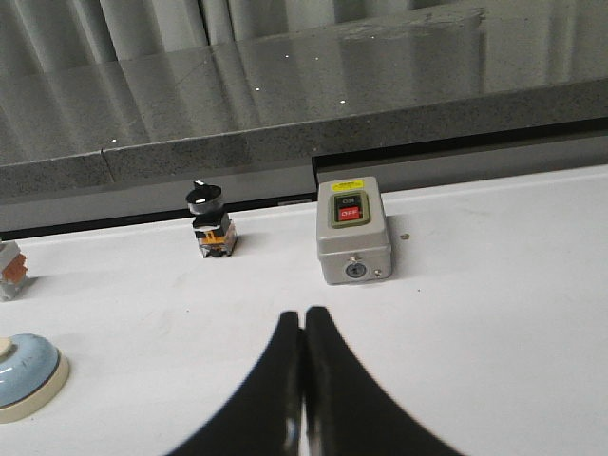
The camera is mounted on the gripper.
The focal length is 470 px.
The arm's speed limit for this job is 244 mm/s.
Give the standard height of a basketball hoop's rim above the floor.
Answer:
10 feet (about 3.05 m)
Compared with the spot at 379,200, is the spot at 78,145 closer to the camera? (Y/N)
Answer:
N
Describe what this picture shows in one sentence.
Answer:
A dark two-pronged gripper points at a white surface holding a grey box with a red button, a small black and orange object, a round blue-topped object and a partly visible object at the left edge, with a dark speckled stone slab behind.
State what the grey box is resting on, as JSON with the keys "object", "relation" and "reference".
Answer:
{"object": "grey box", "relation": "on", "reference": "white surface"}
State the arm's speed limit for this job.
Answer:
244 mm/s
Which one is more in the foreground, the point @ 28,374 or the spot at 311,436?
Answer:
the spot at 311,436
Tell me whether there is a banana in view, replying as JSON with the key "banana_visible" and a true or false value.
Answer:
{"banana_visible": false}
